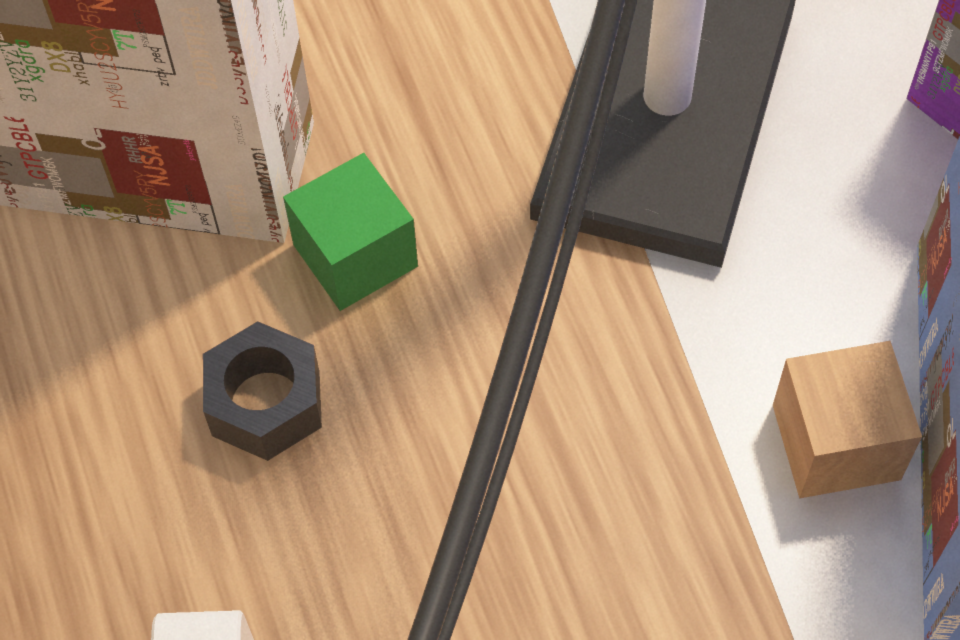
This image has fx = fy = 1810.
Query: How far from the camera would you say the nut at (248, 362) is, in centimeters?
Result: 63.3 centimeters
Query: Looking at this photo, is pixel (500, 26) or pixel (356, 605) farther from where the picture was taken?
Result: pixel (500, 26)
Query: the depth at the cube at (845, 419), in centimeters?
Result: 59.1 centimeters
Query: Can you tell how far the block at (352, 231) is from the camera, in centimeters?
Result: 63.1 centimeters
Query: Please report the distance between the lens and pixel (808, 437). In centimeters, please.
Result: 58.9 centimeters
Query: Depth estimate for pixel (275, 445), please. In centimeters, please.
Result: 62.1 centimeters
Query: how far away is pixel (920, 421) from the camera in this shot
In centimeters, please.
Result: 62.8 centimeters
